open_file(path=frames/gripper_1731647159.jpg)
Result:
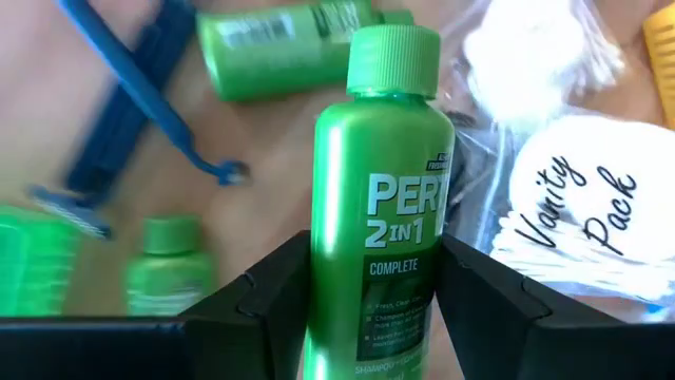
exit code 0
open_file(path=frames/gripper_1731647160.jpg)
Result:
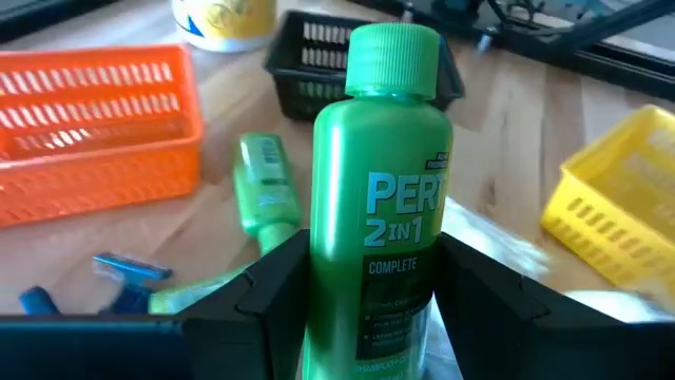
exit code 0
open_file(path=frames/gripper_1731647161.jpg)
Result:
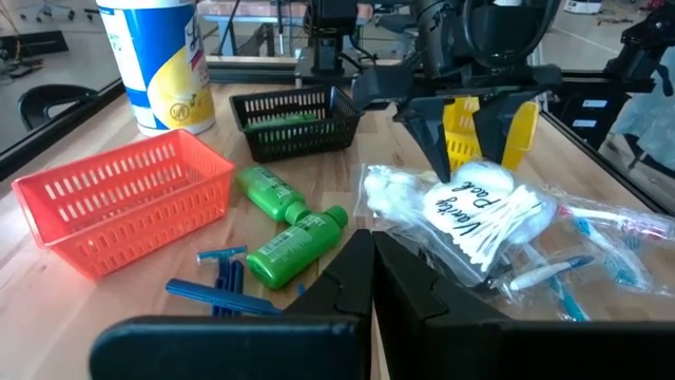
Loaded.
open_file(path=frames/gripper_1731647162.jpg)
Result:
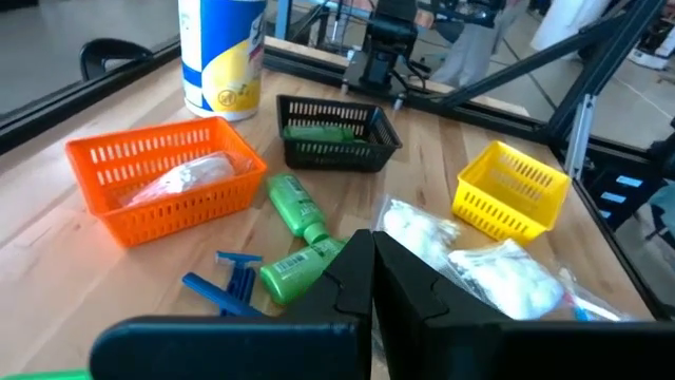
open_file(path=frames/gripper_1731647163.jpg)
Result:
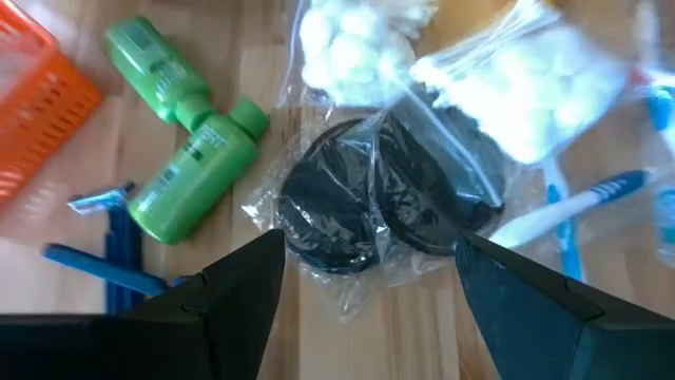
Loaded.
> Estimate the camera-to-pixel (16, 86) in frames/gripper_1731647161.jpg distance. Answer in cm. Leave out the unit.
308.9
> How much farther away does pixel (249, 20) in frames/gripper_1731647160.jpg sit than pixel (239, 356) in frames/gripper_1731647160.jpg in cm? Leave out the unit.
29.5
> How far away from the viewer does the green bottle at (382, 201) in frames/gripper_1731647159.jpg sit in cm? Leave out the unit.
8.0
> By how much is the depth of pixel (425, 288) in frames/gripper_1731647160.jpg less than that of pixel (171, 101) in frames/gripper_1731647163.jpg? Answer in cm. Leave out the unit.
12.7
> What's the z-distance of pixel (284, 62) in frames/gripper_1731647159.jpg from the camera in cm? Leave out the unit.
15.3
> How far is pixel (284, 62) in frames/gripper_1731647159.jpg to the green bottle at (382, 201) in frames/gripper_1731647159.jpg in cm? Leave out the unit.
10.1
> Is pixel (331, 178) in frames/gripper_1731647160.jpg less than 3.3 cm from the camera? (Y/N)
N
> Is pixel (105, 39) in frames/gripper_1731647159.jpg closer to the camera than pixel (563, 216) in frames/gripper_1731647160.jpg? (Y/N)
Y
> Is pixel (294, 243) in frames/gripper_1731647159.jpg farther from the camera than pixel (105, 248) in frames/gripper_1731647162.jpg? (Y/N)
N
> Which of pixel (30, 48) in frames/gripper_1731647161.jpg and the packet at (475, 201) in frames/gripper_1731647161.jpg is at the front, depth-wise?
packet at (475, 201) in frames/gripper_1731647161.jpg
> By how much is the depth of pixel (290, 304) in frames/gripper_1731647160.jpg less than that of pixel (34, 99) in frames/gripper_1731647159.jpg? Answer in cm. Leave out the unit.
7.8
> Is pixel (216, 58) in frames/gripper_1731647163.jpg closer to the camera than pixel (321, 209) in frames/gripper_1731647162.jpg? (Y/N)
Y
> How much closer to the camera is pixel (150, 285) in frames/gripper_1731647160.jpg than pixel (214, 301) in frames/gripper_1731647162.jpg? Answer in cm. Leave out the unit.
8.5
